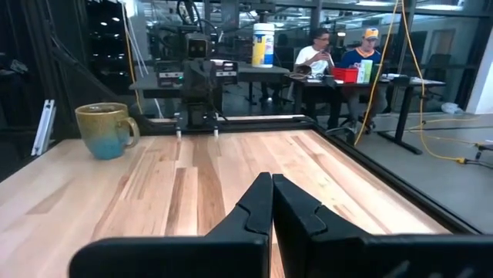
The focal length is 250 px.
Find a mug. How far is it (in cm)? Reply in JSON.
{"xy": [105, 123], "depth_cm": 50.7}
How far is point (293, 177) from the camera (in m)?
0.506
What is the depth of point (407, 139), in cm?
328.5
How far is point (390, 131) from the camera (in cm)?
352.4
